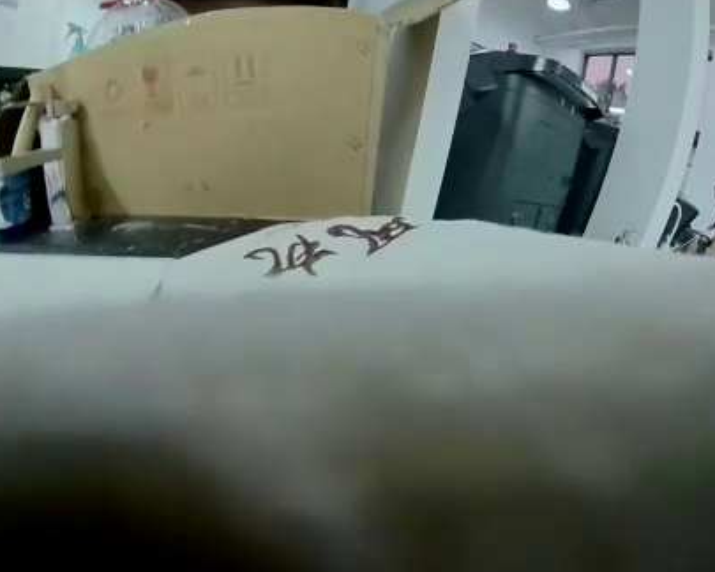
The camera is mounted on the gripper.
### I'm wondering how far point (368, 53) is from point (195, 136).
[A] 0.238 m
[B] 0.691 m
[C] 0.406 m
A

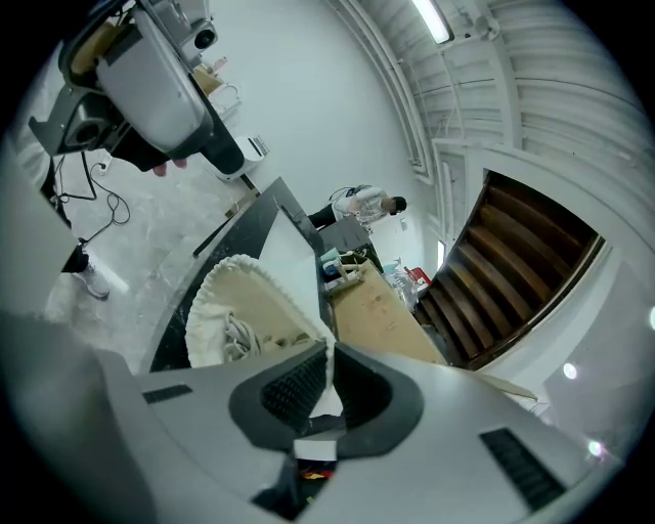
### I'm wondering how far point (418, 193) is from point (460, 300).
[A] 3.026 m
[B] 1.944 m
B

